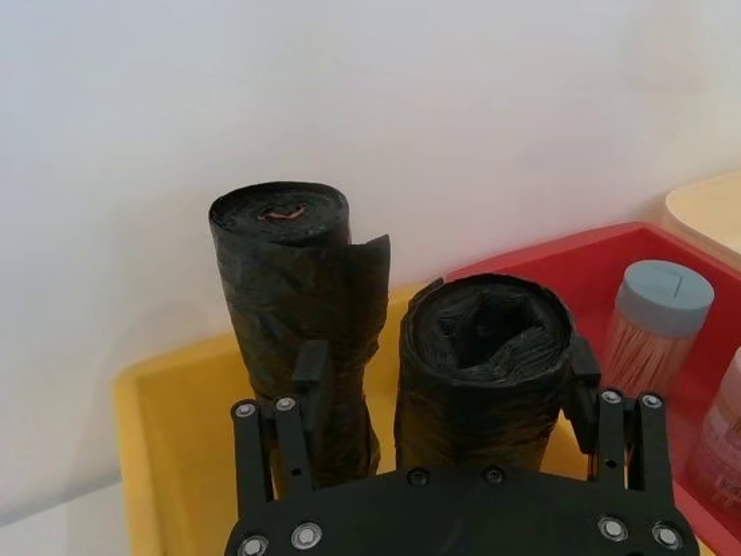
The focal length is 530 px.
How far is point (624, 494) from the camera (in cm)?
11.9
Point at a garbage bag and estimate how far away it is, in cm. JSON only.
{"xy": [300, 285], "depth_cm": 17.5}
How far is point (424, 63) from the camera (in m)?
0.260
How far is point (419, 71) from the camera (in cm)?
26.0
